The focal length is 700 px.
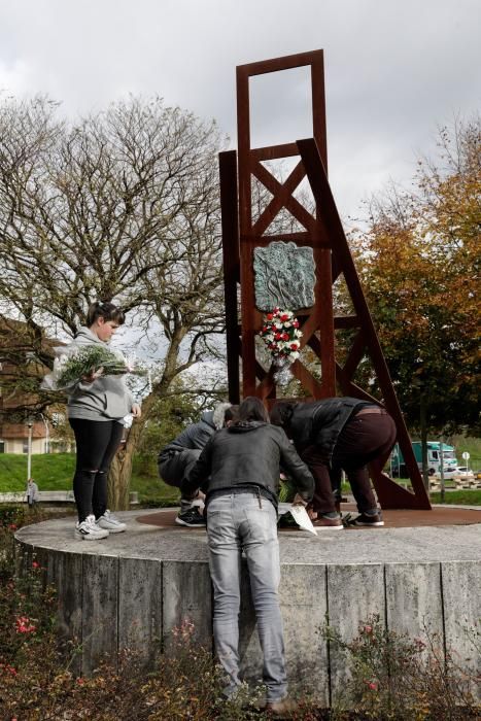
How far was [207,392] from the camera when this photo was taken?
63.6 feet

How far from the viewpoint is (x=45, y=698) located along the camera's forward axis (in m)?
4.00

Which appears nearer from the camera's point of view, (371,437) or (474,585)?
(474,585)

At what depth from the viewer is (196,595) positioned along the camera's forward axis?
471 cm

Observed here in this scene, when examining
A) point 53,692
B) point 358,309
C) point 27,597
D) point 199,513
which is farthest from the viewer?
point 358,309

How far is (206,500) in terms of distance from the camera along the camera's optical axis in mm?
4605

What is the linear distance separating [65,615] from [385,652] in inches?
93.4

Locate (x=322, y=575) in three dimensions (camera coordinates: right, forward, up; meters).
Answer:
(0.53, 4.54, -1.39)

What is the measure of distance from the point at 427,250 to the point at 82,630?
19.0m

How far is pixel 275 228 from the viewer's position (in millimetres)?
18219

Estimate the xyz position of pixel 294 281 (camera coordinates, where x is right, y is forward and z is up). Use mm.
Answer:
(633, 8320, 931)

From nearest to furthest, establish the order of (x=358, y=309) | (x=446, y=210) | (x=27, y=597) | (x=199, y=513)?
(x=27, y=597), (x=199, y=513), (x=358, y=309), (x=446, y=210)

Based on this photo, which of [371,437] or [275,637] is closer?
[275,637]

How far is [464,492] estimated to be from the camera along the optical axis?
2891cm

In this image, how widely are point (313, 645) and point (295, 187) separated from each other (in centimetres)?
552

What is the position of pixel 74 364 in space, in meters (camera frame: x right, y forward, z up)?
(-1.31, 5.57, -0.03)

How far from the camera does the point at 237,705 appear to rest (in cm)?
380

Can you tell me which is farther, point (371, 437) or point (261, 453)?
point (371, 437)

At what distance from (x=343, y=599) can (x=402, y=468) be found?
4226 cm

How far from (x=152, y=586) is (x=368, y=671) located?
1531 mm

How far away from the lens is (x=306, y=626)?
451 cm

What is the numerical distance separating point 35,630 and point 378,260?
62.2 ft

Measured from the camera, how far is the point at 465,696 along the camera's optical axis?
162 inches
